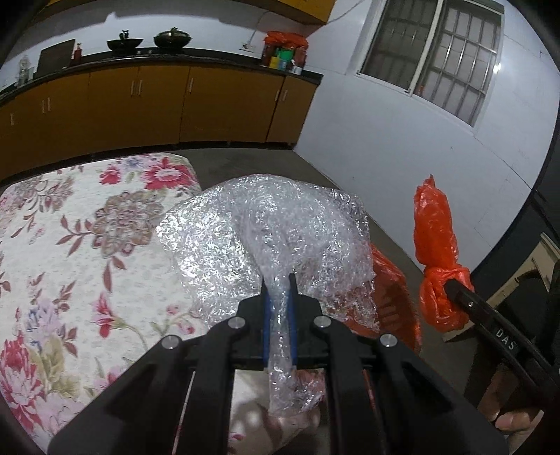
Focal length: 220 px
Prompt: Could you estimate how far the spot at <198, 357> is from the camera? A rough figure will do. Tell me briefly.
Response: 6 cm, roughly.

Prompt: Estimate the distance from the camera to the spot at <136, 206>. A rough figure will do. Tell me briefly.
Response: Maybe 30 cm.

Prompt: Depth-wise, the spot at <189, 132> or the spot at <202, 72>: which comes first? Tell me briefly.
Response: The spot at <202, 72>, I think.

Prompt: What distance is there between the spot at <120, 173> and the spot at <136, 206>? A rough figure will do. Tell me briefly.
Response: approx 12 cm

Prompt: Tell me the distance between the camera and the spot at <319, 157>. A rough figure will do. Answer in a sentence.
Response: Its depth is about 189 cm.

